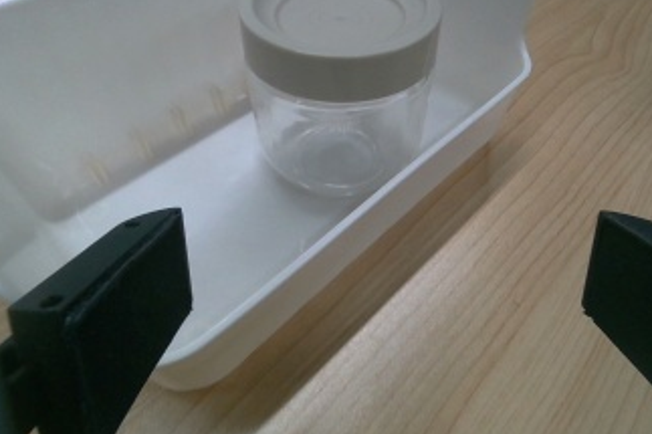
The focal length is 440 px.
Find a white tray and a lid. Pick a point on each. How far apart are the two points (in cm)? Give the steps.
White tray: at (89, 124), depth ≈ 20.5 cm
Lid: at (342, 19), depth ≈ 17.4 cm
Offset in the image plane ≈ 12.5 cm
Depth offset = 20.5 - 17.4 = 3.1 cm
Total distance = sqrt(offset in the image plane^2 + depth offset^2) = sqrt(12.5^2 + 3.1^2) = 12.9 cm
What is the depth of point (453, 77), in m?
0.26
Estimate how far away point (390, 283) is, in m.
0.19
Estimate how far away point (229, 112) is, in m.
0.26
